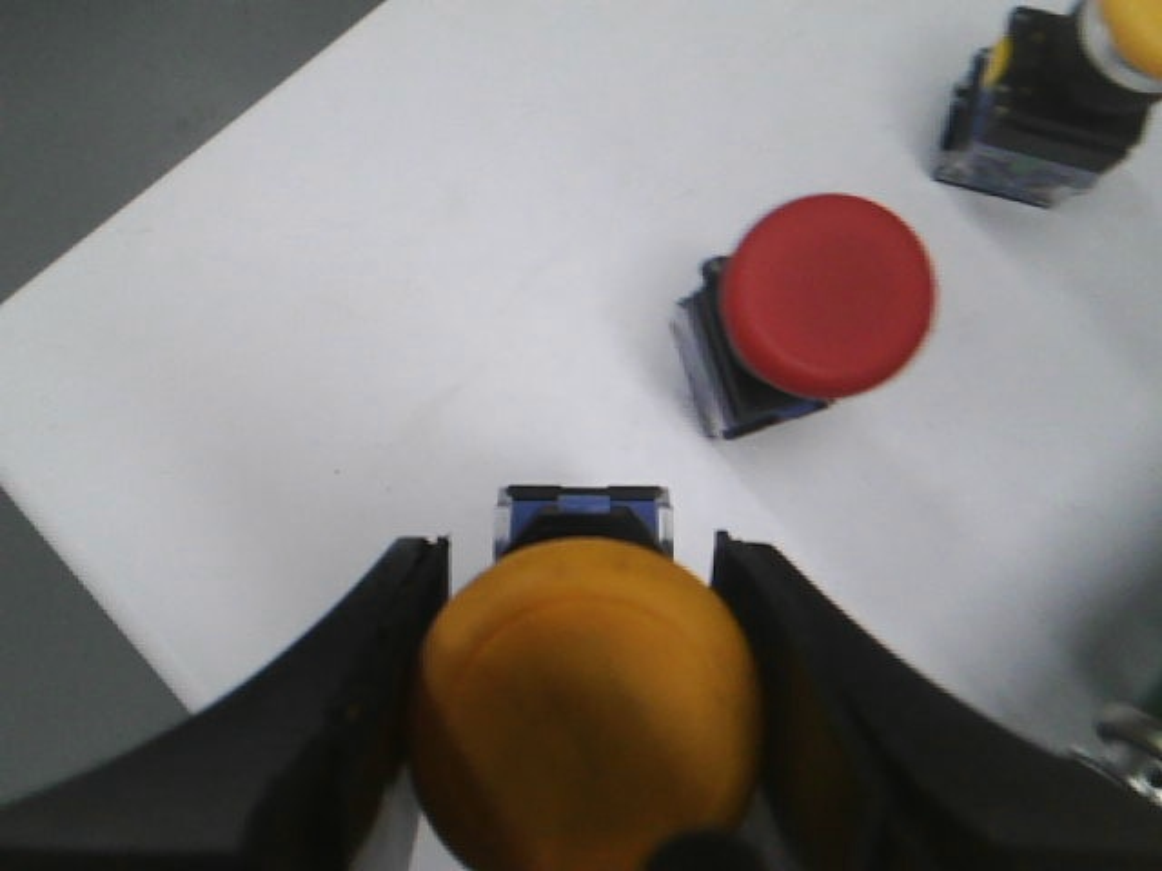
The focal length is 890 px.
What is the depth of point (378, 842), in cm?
8.9
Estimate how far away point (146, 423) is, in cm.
22.4
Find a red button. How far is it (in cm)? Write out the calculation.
Position in the image: (828, 285)
Edge pixels: (726, 330), (928, 262)
Size in pixels = sqrt((928 - 726)^2 + (330 - 262)^2) = 213 px
Real size ≈ 3.8 cm
Depth = focal length * real size / size in pixels = 890 * 3.8 / 213 = 15.9 cm
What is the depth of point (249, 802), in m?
0.061
